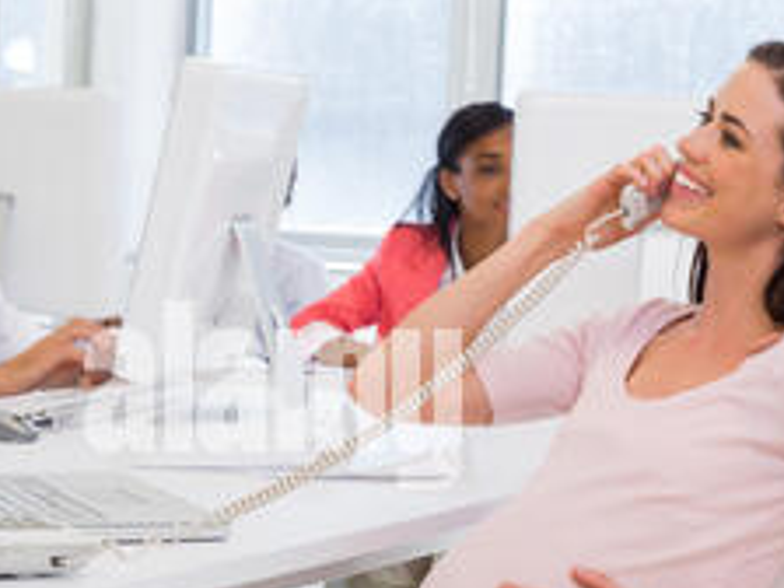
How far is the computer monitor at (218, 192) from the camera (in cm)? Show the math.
Edge pixels: (244, 65), (182, 375)
Physical size ≈ 36.5 cm
Size in the image = √((244 - 182)² + (375 - 65)²) = 316 px
Focal length ≈ 1890 px
Depth = focal length · physical size / size in the image = 1890 · 36.5 / 316 = 218.3 cm
